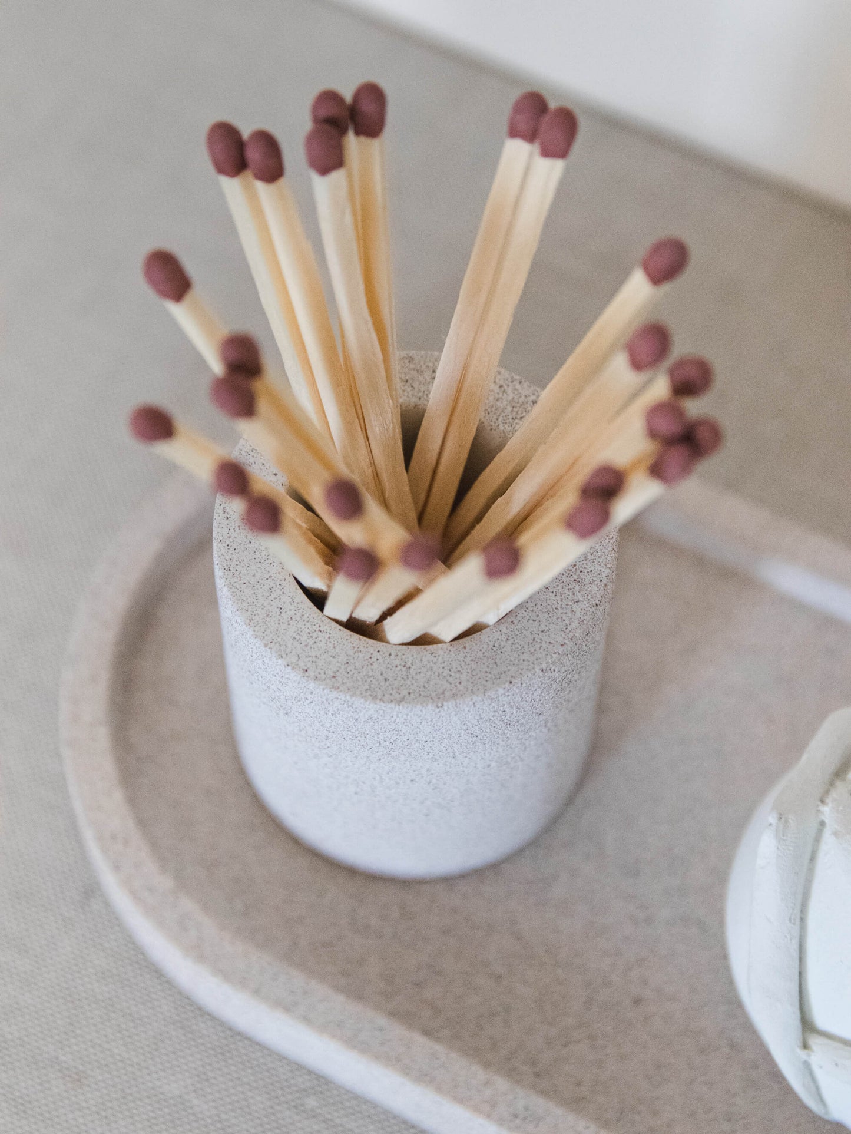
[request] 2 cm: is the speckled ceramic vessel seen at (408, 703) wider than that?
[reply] yes
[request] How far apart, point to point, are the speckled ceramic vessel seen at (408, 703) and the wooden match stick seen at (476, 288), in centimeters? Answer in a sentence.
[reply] The real-world distance between the speckled ceramic vessel seen at (408, 703) and the wooden match stick seen at (476, 288) is approximately 4.7 cm.
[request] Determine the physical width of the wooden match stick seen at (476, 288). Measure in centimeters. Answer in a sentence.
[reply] Edge to edge, the wooden match stick seen at (476, 288) spans 0.3 cm.
